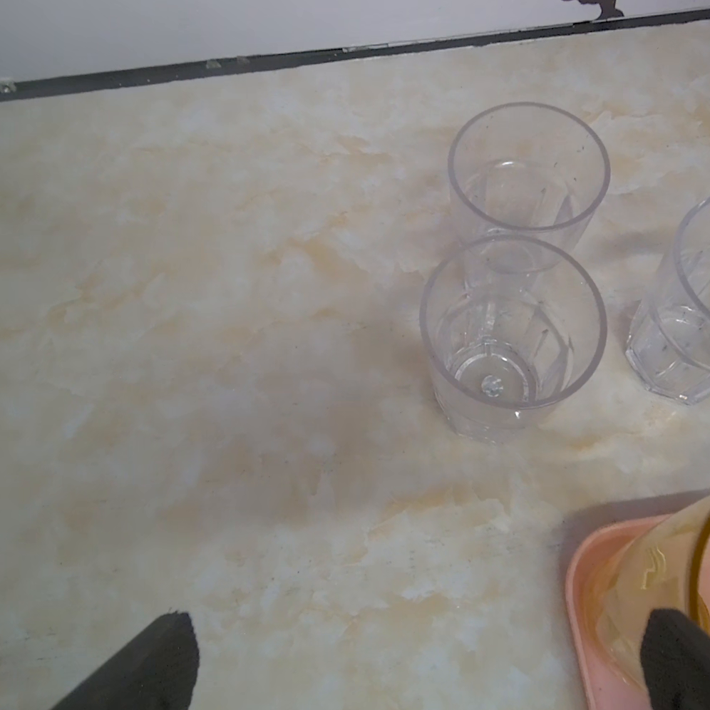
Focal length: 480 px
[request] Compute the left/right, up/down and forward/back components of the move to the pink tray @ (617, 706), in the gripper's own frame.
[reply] right: 10.0 cm; down: 15.2 cm; forward: 7.6 cm
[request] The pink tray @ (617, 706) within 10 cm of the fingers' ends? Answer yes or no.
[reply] no
